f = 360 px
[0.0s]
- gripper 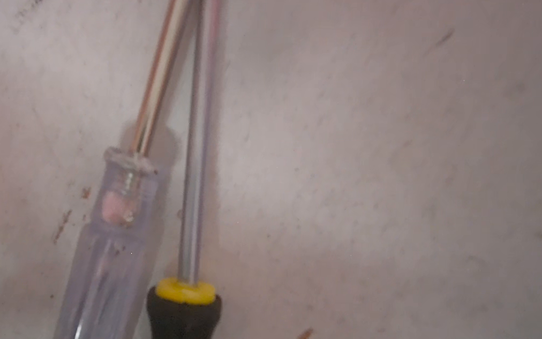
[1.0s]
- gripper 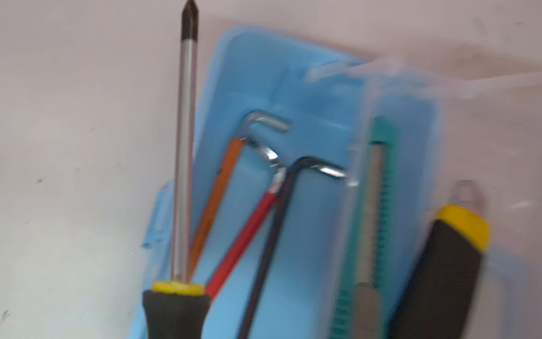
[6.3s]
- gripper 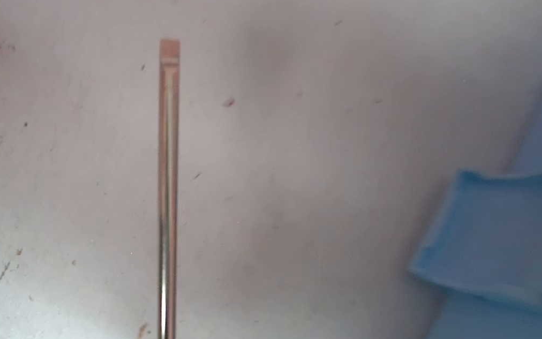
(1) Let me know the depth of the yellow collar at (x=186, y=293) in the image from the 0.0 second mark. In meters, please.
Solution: 0.081 m
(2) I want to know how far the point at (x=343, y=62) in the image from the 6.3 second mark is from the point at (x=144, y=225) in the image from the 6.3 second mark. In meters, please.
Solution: 0.116 m
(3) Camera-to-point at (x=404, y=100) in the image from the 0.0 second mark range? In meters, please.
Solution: 0.095 m
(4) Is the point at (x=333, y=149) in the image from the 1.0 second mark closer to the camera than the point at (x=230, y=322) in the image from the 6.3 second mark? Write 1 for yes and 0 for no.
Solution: 0
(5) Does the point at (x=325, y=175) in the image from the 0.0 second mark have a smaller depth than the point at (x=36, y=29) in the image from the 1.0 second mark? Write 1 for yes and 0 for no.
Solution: 1
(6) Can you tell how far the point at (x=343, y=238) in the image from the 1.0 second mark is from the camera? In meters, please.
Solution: 0.229 m
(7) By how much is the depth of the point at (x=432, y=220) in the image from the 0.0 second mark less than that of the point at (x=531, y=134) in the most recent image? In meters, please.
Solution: 0.111 m
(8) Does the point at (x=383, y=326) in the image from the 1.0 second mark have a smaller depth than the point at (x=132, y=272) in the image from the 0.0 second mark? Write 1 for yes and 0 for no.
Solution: 0
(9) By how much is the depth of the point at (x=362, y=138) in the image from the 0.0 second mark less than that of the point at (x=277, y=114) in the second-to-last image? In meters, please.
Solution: 0.247 m
